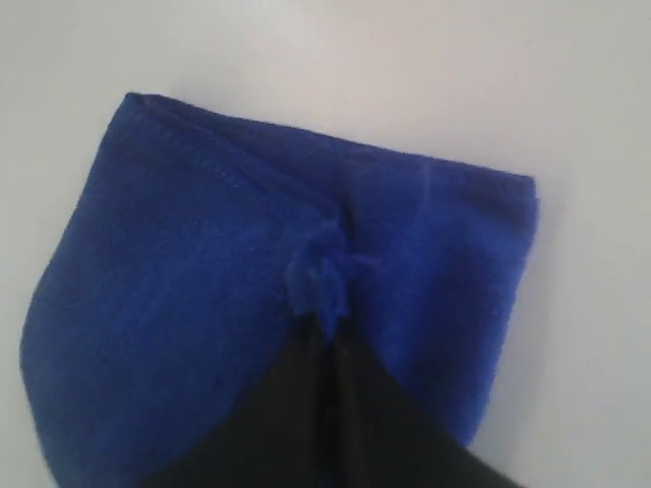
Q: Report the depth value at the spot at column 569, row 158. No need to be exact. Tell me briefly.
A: Depth: 14 cm.
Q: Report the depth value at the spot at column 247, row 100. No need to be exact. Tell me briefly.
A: Depth: 20 cm.
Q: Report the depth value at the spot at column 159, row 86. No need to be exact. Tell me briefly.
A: Depth: 22 cm.
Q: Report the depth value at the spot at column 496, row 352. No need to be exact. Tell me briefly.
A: Depth: 13 cm.
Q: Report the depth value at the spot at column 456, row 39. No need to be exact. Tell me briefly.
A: Depth: 16 cm.
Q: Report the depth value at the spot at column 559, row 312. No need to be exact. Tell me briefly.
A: Depth: 14 cm.
